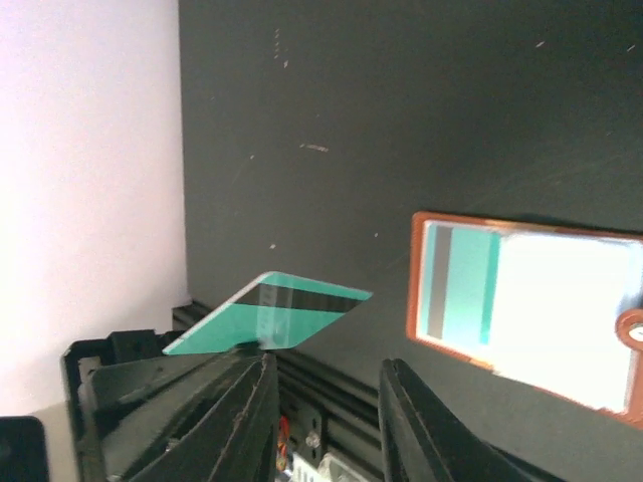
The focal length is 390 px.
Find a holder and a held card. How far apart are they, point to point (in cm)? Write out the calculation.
Holder: pixel (522, 301), depth ≈ 24.8 cm
Held card: pixel (271, 311), depth ≈ 15.2 cm
Difference across the image ≈ 14.9 cm
Depth difference = 24.8 - 15.2 = 9.6 cm
Total distance = √(difference across the image² + depth difference²) = √(14.9² + 9.6²) = 17.7 cm
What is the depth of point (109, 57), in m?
0.61
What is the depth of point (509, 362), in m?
0.26
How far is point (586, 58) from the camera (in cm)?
21.9
